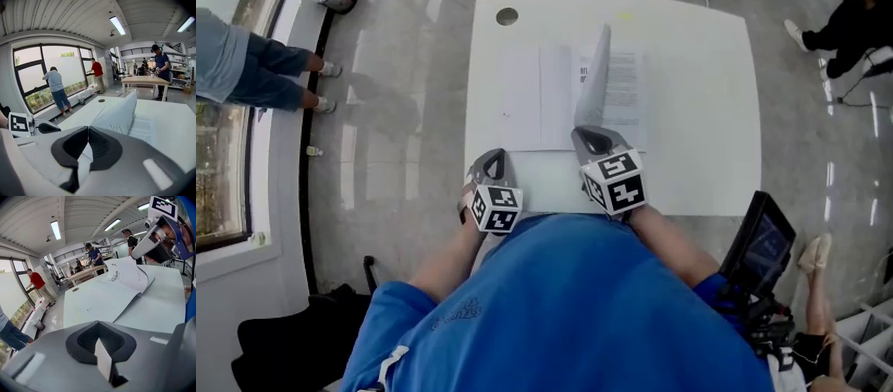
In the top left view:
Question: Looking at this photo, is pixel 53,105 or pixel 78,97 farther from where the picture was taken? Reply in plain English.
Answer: Looks like pixel 78,97.

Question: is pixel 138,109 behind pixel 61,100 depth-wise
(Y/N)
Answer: N

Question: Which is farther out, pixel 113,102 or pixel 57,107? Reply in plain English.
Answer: Pixel 57,107 is the farther one.

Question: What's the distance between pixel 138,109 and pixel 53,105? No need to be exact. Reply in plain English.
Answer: Roughly 2.1 metres in a straight line.

